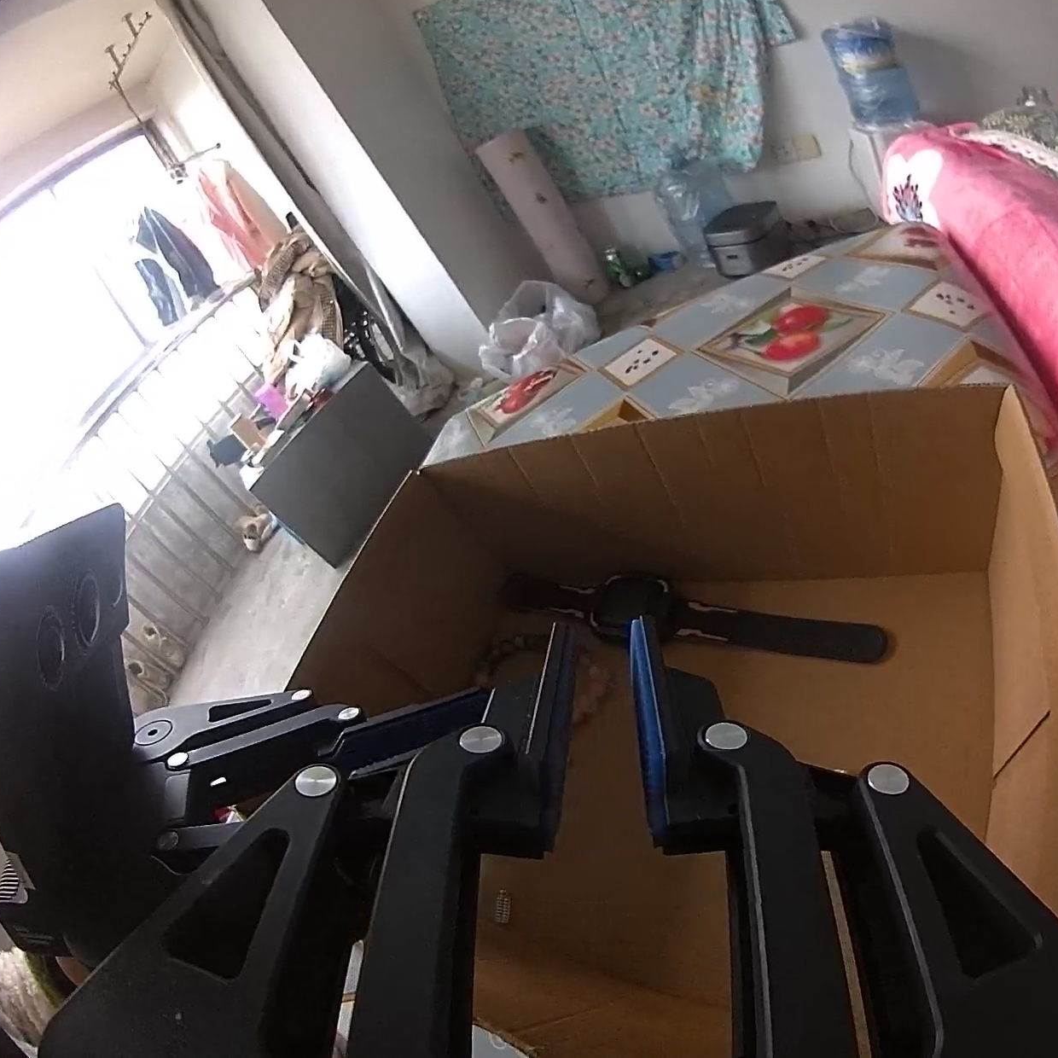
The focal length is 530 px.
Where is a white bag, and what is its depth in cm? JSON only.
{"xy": [543, 324], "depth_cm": 165.2}
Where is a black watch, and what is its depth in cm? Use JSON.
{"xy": [609, 605], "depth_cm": 28.6}
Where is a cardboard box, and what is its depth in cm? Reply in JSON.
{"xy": [908, 513], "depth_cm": 19.6}
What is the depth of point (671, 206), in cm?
165.8
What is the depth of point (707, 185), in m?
1.59
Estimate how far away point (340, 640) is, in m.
0.24
